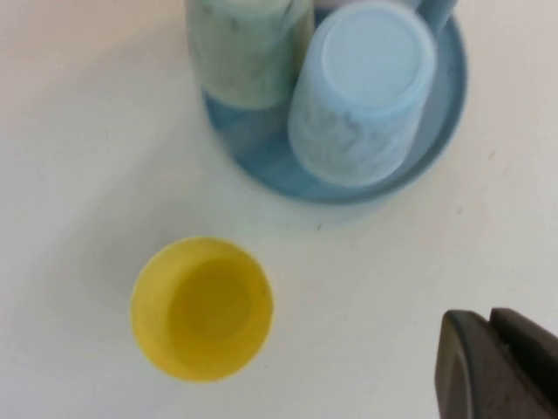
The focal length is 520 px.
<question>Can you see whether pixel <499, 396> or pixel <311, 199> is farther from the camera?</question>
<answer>I think pixel <311, 199>.</answer>
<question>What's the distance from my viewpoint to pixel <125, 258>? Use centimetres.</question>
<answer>Roughly 40.1 cm.</answer>
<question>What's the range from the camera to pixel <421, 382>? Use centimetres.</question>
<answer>I'd say 38.5 cm.</answer>
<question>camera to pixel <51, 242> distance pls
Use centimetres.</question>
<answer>I'd say 40.3 cm.</answer>
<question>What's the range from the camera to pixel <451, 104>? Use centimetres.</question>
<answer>Roughly 39.5 cm from the viewpoint.</answer>
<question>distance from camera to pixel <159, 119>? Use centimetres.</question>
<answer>Close to 40.3 cm.</answer>
